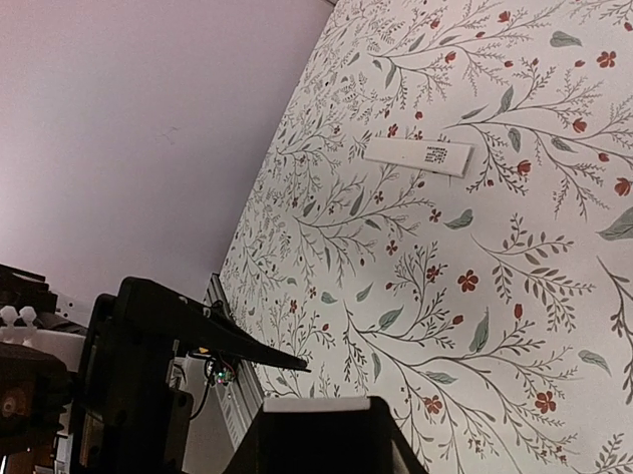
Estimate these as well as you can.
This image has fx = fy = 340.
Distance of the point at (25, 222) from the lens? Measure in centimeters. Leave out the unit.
58.0
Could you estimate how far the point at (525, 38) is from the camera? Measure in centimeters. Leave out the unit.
22.6
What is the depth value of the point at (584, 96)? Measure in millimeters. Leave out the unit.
176
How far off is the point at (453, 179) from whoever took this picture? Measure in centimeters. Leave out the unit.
27.0
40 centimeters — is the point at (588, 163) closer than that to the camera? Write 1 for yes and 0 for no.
1
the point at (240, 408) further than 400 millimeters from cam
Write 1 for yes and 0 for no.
1
